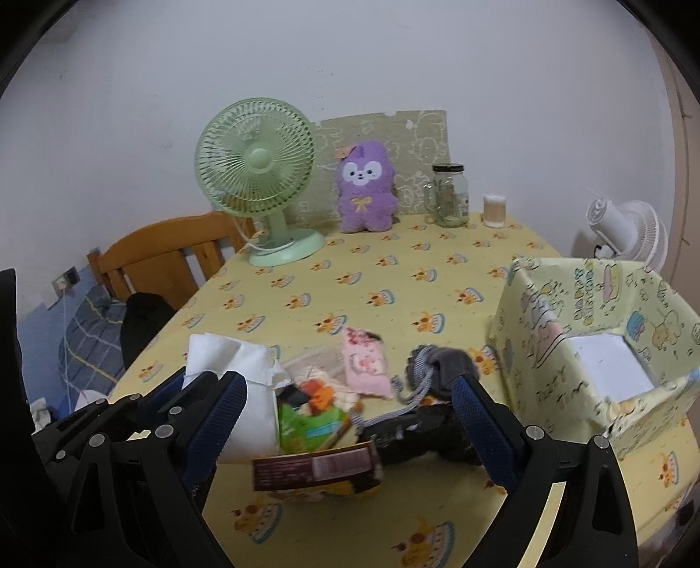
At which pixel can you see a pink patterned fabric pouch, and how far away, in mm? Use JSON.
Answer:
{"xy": [365, 367], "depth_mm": 234}

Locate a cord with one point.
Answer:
(422, 369)

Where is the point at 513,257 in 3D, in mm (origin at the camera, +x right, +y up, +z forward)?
(287, 76, 401)

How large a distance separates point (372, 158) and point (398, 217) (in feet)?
0.565

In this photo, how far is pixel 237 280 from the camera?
0.489m

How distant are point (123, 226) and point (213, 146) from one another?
797 mm

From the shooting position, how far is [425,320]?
0.304 meters

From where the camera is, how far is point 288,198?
46.0cm

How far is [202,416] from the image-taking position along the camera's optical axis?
0.077 meters

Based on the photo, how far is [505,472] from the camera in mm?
61

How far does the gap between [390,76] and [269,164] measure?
406 mm

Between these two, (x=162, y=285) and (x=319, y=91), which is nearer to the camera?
(x=319, y=91)

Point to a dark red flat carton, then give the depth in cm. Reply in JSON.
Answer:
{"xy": [315, 470], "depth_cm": 12.6}

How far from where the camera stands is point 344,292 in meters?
0.387

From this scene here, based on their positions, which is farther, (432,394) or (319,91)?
(319,91)

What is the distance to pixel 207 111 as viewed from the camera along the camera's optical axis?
548mm

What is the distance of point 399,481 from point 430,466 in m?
0.025

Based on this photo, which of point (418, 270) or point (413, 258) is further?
point (413, 258)

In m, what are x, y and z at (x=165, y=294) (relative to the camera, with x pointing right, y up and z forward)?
(-0.715, 0.025, 0.881)

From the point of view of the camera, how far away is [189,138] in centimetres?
59.2
